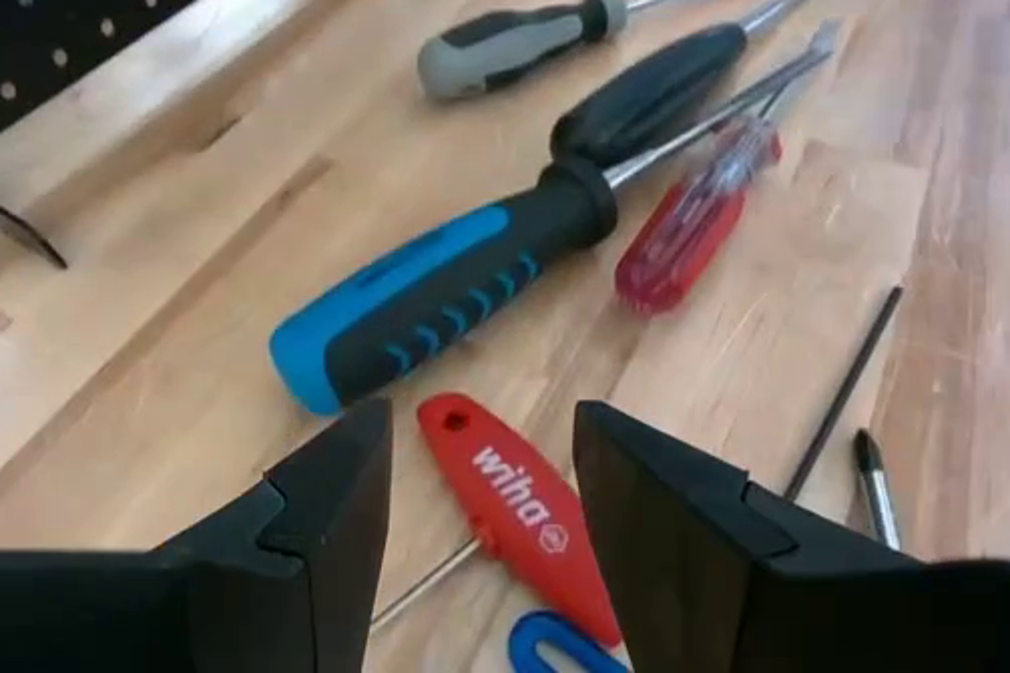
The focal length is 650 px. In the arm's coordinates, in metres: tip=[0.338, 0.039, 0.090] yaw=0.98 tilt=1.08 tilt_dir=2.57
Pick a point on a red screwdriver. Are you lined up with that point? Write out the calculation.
Red screwdriver: at (523, 513)
Going straight down, the gripper lands at: (472, 607)
Error right in the picture ~ 0.014 m
Error up in the picture ~ 0.018 m
Picture right, in the arm's axes = (cos(yaw), sin(yaw)) = (cos(0.98), sin(0.98)) = (0.557, 0.830)
Picture up, in the arm's axes = (-sin(yaw), cos(yaw)) = (-0.830, 0.557)
Move = error right * picture right + error up * picture up = 0.014 * (0.557, 0.830) + 0.018 * (-0.830, 0.557) = (-0.007, 0.022) m
Target = tip + move = (0.338, 0.039) + (-0.007, 0.022) = (0.331, 0.061) m
Length of the move = sqrt((-0.007)**2 + 0.022**2) = 0.023 m
Lined up (within 0.02 m)? 0.023 >= 0.02, so no
